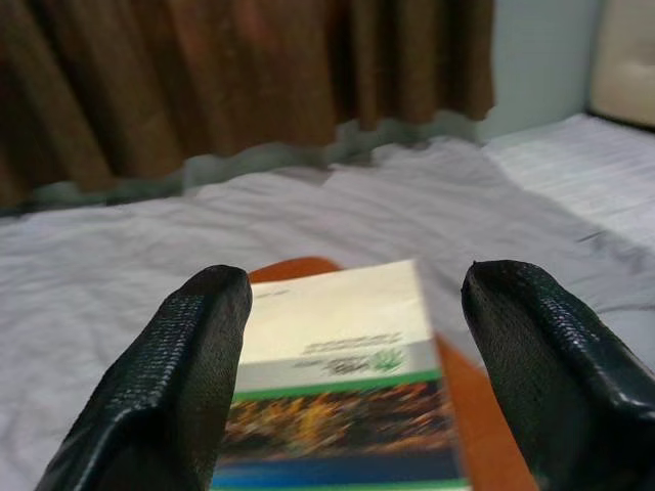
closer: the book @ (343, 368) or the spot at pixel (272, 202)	The book @ (343, 368).
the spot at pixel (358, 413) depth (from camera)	11.8 inches.
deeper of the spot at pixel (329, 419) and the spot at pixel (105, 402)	The spot at pixel (329, 419).
